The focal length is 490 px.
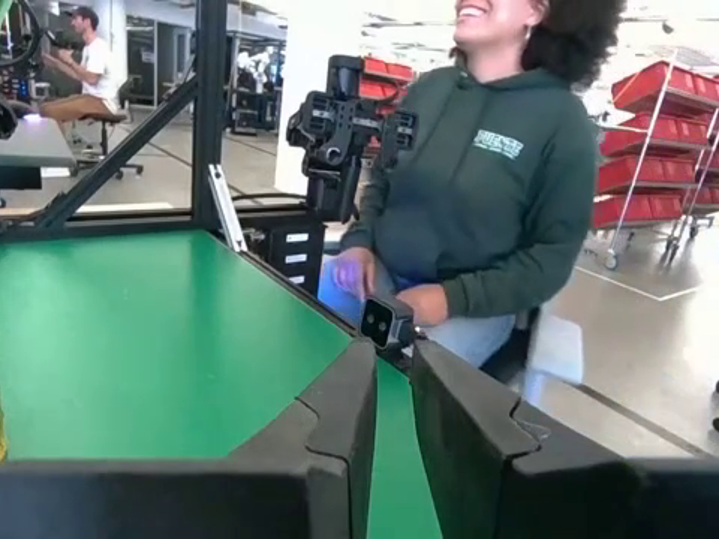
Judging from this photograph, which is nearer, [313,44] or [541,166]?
[541,166]

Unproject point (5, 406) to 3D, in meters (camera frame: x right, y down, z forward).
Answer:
(-0.251, 0.097, 0.334)

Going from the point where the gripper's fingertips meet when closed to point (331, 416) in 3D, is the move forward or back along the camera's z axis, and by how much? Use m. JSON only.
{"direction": "back", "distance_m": 0.041}

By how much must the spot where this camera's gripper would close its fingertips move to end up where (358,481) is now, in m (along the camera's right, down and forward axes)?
(-0.008, 0.009, -0.042)

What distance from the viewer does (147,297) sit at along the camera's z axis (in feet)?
1.717

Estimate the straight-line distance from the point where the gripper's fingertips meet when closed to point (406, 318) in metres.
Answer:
0.356

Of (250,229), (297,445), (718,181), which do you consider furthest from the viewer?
(718,181)

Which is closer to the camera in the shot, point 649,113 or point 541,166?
point 541,166

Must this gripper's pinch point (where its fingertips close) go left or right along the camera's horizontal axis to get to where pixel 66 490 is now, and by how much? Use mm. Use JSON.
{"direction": "left", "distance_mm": 29}

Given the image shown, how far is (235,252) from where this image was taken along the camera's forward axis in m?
0.695

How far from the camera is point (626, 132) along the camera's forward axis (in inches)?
147.36

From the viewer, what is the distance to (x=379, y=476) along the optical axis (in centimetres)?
32.3

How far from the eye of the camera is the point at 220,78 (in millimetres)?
714

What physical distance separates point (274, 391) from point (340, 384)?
1.098ft

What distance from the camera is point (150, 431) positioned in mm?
333

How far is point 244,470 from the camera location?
0.112ft

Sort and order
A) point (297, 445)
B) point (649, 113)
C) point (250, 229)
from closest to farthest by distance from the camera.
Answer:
1. point (297, 445)
2. point (250, 229)
3. point (649, 113)

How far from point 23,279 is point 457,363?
579 mm

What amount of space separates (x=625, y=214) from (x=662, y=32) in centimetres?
157.2

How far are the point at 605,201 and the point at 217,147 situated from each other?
385.3cm

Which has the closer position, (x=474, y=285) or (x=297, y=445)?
(x=297, y=445)

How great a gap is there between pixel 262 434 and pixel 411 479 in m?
0.291

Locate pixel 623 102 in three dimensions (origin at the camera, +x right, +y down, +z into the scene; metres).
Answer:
(2.051, -1.295, 3.784)

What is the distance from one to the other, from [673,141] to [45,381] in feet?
14.821

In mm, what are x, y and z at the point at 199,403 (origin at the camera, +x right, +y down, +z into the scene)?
(-123, 103, 369)

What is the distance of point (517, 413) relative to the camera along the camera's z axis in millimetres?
70

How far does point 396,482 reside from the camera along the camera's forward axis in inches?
12.56
